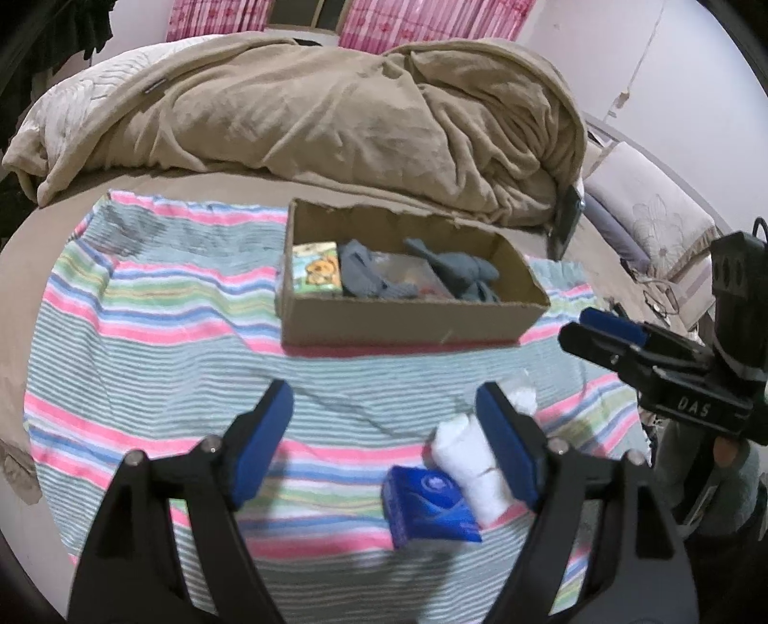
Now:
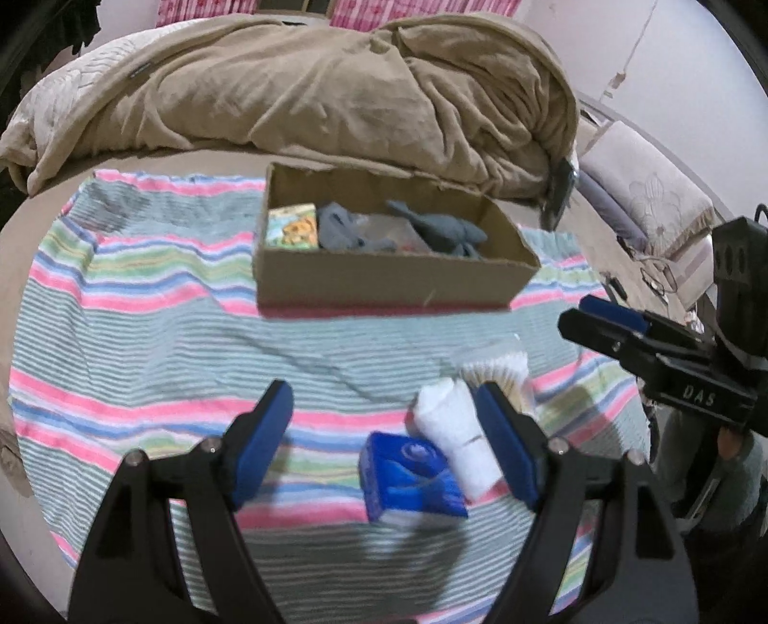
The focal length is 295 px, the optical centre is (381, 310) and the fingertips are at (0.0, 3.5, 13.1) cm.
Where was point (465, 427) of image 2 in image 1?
[479, 460]
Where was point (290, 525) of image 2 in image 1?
[320, 554]
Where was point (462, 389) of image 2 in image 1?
[476, 425]
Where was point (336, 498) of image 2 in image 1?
[363, 528]
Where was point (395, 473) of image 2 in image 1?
[418, 505]
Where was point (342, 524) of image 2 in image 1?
[368, 552]
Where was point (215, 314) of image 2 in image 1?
[241, 353]
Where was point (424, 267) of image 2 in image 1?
[444, 311]
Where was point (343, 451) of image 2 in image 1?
[366, 484]
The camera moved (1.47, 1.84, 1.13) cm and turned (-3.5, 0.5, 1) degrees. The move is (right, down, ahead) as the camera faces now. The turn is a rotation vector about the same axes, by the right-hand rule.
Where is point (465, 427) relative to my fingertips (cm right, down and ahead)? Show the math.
Same point in image 1: (479, 460)
Lens distortion: too large to triangulate
Depth ≈ 18.8 cm
Right of the camera ≈ 5.8 cm
Down from the camera ≈ 8.1 cm
From the fingertips = (right, down, depth) - fingertips = (5.8, 8.1, 18.8) - (0.0, 3.5, 13.1) = (5.8, 4.6, 5.7) cm
Between the fingers? no
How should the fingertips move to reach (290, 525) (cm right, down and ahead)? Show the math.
Same point in image 1: (320, 554)
Lens distortion: too large to triangulate
Depth ≈ 11.3 cm
Right of the camera ≈ -4.6 cm
Down from the camera ≈ 10.7 cm
From the fingertips = (right, down, depth) - fingertips = (-4.6, 10.7, 11.3) - (0.0, 3.5, 13.1) = (-4.6, 7.2, -1.8) cm
Between the fingers? no
